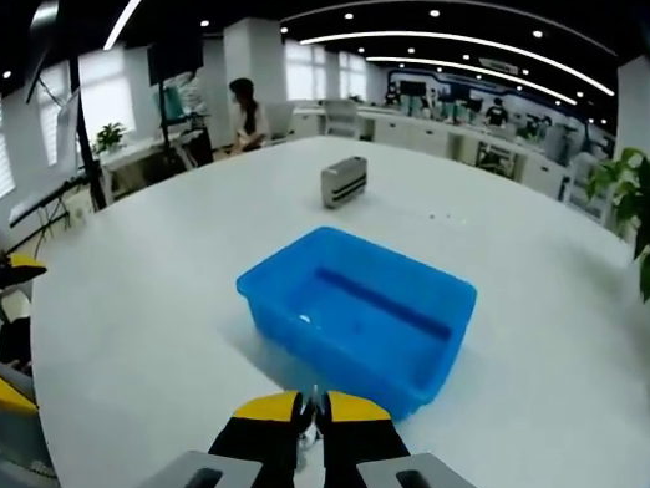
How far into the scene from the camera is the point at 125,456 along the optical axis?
100mm

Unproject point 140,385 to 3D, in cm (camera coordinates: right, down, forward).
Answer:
(-15.4, 11.6, 15.7)

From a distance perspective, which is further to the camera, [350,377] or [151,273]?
[151,273]

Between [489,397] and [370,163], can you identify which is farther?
[370,163]

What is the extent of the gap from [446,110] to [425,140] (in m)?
3.188

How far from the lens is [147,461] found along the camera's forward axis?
10.3 centimetres

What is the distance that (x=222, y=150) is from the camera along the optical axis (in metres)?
4.513

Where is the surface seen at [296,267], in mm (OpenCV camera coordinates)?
(-27, 22, 255)

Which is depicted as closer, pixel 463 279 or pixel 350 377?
pixel 350 377

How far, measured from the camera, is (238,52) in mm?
3201

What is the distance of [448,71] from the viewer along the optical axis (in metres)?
4.412

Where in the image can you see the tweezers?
[309,430]

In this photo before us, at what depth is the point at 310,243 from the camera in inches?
10.26

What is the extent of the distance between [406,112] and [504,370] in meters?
5.774

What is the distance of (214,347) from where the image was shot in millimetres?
201

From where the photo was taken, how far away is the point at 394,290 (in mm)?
245

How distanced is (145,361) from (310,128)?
3.282 meters

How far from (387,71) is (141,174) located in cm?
577.7
